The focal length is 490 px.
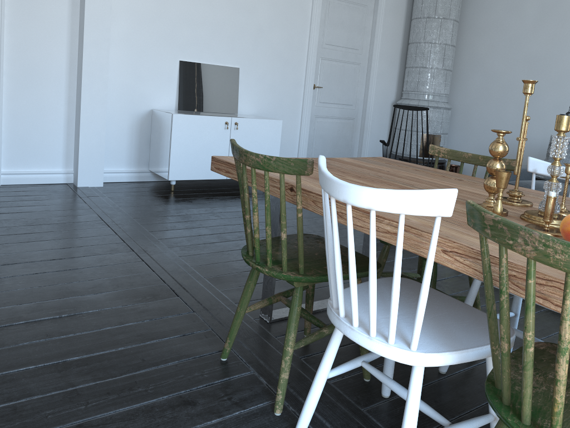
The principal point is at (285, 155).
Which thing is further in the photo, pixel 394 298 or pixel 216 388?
pixel 216 388

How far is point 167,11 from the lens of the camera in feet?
15.8

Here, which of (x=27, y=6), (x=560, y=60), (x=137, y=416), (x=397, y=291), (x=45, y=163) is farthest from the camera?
(x=560, y=60)

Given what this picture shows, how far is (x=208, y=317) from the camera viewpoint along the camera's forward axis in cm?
215

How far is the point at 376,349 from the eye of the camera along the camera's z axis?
118 cm

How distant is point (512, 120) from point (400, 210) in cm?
553

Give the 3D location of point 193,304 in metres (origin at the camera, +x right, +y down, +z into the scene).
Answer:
(-0.42, 0.69, 2.27)

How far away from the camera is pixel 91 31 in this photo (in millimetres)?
4272

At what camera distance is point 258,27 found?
542 centimetres

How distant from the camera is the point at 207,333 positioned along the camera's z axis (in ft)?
6.63

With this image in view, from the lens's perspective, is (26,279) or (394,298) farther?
(26,279)

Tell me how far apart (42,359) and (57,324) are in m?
0.26

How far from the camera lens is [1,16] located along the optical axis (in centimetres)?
403

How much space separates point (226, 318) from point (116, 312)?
477 mm

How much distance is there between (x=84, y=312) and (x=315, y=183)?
3.96 feet

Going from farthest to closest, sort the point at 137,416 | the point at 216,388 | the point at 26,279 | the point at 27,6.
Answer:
the point at 27,6, the point at 26,279, the point at 216,388, the point at 137,416

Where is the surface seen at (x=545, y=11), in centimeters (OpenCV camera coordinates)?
(300, -165, 563)

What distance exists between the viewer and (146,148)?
492cm

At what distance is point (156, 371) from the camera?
172cm

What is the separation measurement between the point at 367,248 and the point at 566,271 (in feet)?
5.71

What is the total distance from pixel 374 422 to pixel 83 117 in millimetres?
3671

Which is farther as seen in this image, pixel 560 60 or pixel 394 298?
pixel 560 60

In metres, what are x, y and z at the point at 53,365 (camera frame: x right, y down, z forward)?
(-0.80, 0.73, 1.70)
